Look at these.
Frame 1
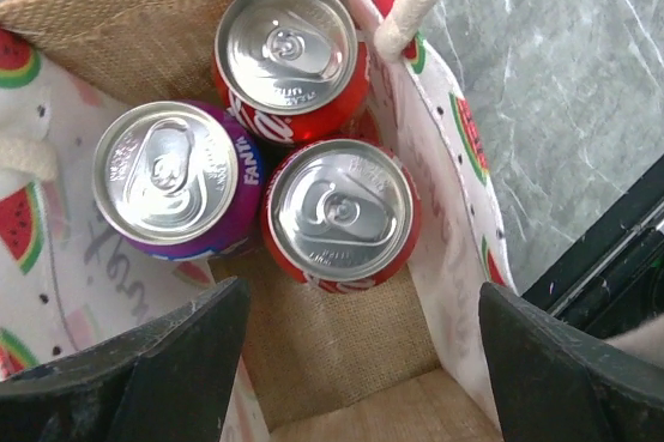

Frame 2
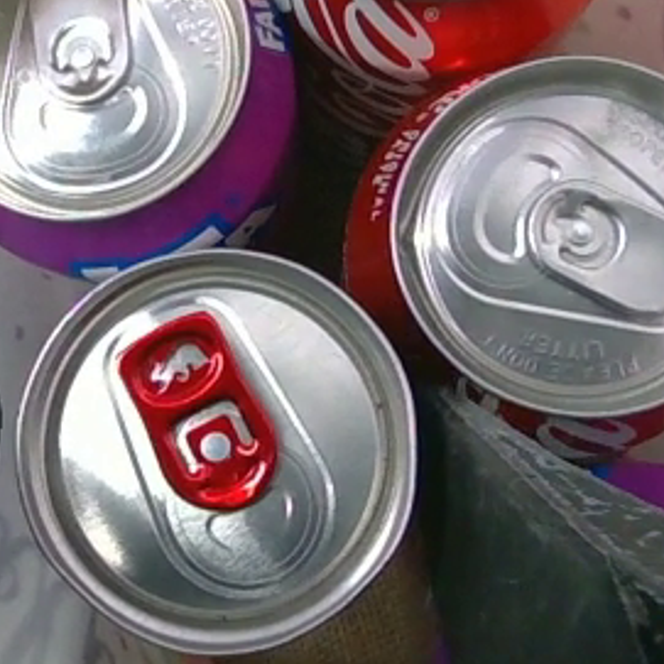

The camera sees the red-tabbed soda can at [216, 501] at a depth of 5 in.
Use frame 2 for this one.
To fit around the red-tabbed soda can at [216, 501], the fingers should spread 2 in.
